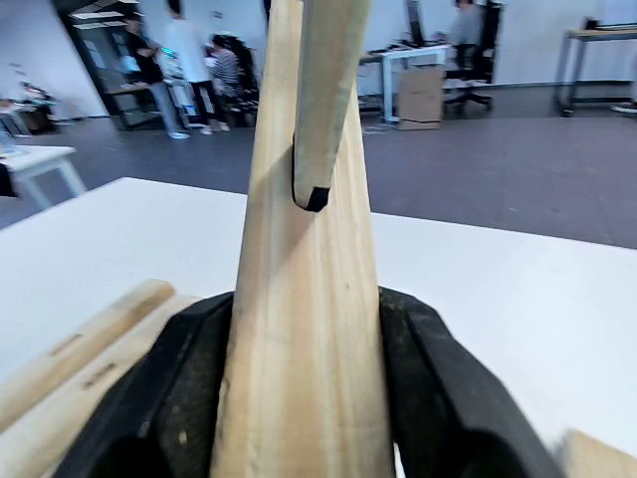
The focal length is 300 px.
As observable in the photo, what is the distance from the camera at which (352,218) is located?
8.7 centimetres

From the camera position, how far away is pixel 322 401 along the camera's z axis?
0.220 ft

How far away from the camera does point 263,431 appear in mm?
65

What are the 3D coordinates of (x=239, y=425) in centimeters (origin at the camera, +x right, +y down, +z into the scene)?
(-1.6, 3.4, 6.5)

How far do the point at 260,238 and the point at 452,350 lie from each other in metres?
0.05

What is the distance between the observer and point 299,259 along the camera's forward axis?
79 mm

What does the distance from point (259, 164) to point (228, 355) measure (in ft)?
0.18

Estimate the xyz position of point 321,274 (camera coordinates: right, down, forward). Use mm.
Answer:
(2, 2, 78)

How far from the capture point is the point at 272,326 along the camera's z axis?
0.07 m

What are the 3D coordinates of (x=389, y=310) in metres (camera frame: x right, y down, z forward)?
(0.020, 0.011, 0.077)

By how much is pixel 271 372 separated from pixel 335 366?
0.049ft

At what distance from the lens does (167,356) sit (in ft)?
0.20

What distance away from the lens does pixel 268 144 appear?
95mm

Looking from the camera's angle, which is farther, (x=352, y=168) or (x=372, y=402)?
(x=352, y=168)

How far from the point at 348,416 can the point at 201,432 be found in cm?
3.1

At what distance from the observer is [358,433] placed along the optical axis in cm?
6.6

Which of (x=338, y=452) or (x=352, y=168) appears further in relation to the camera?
(x=352, y=168)

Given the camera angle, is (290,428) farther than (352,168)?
No

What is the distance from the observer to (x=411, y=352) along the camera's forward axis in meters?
0.07
